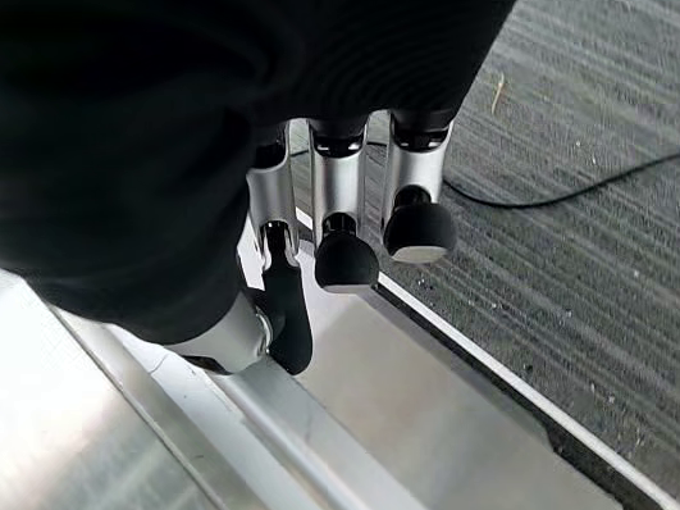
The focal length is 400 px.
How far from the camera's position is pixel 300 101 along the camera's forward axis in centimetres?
9.2

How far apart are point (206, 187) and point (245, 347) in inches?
2.40

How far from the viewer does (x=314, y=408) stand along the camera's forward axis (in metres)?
0.137

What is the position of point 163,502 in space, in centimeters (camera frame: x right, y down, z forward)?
(-4.7, 6.6, 10.0)

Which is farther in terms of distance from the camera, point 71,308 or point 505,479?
point 505,479

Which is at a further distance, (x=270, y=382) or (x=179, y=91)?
(x=270, y=382)

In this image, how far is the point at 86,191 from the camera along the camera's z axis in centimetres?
4.2

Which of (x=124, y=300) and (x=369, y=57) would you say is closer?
(x=124, y=300)

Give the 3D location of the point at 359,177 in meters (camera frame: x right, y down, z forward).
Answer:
(0.007, -0.028, 0.152)

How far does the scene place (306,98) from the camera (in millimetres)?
92

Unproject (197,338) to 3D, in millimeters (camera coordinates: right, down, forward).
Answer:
(-32, 19, 88)

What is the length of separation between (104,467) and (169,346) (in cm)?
4.5

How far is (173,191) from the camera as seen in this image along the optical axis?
1.97 inches

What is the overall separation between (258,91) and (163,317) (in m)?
0.043

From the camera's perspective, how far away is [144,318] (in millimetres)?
70

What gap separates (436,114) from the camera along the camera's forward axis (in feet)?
0.415

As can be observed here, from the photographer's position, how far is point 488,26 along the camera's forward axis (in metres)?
0.088

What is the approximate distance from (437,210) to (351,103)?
5.1 centimetres

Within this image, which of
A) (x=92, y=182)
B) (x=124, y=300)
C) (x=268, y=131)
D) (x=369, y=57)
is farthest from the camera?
(x=268, y=131)

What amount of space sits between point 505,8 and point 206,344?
0.094m

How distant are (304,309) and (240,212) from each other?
75 millimetres

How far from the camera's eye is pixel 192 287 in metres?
0.068

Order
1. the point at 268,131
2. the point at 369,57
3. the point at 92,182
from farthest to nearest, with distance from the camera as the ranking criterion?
1. the point at 268,131
2. the point at 369,57
3. the point at 92,182
